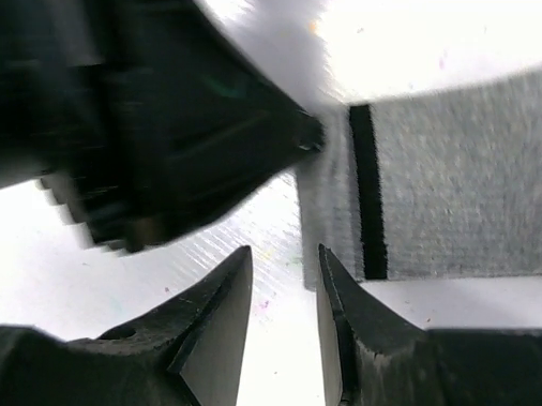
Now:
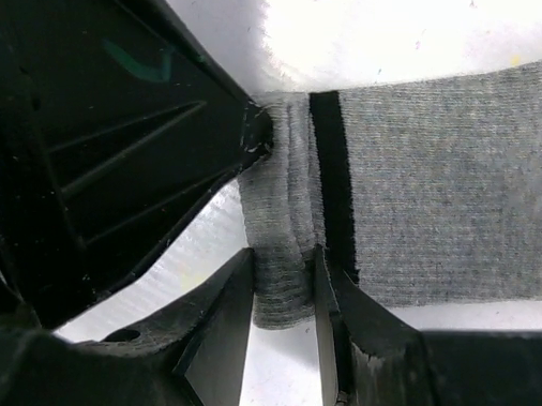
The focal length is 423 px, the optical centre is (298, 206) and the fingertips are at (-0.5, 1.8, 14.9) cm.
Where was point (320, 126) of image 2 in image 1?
[357, 130]
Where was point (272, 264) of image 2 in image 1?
[317, 236]
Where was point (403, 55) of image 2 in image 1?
[428, 71]
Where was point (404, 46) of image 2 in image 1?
[428, 65]
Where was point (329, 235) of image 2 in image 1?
[363, 215]
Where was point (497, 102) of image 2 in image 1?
[492, 107]
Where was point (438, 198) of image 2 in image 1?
[451, 186]
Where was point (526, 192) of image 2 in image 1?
[525, 180]
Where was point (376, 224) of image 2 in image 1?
[400, 207]
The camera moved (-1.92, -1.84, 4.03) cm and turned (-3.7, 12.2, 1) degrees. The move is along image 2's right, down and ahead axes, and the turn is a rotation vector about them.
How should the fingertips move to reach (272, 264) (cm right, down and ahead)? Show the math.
In image 1: (317, 236)
Lens distortion: small
With the camera's turn undone = (317, 236) rotated by (3.7, -12.2, -1) degrees = (227, 209)
Shift in y = 209 − 264 = -55 px
Pixels from centre = 209 − 206 = 3 px
Depth = (focal length × move down − pixels from centre × move ahead) ÷ shift = (423 × (-1.84) − 3 × 4.03) ÷ (-55) = (-778.32 − 12.09) ÷ (-55) = -790.41 ÷ (-55) = 14.4 cm
Right of the camera = (x − centre x) × depth ÷ focal length = (272 − 298) × 14.4 ÷ 423 = -0.9 cm
Down from the camera = (y − centre y) × depth ÷ focal length = (264 − 206) × 14.4 ÷ 423 = 2.0 cm
From the fingertips = (right, down, depth) − fingertips = (-0.9, 2.0, 14.4) − (-0.5, 1.8, 14.9) = (-0.4, 0.2, -0.5) cm
If I closed now, would that point be between the fingertips? yes
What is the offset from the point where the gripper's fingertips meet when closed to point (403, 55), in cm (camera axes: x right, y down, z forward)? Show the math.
In image 1: (428, 71)
Lens distortion: small
With the camera's turn undone = (428, 71) rotated by (3.7, -12.2, -1) degrees = (333, 45)
Shift in x = 333 − 403 = -70 px
Pixels from centre = 333 − 298 = 35 px
Depth = (focal length × move right − pixels from centre × move ahead) ÷ shift = (423 × (-1.92) − 35 × 4.03) ÷ (-70) = (-812.16 − 141.05) ÷ (-70) = -953.21 ÷ (-70) = 13.6 cm
Right of the camera = (x − centre x) × depth ÷ focal length = (403 − 298) × 13.6 ÷ 423 = 3.4 cm
Down from the camera = (y − centre y) × depth ÷ focal length = (55 − 206) × 13.6 ÷ 423 = -4.9 cm
From the fingertips = (right, down, depth) − fingertips = (3.4, -4.9, 13.6) − (-0.5, 1.8, 14.9) = (3.9, -6.7, -1.3) cm
If I closed now, would that point be between the fingertips? no
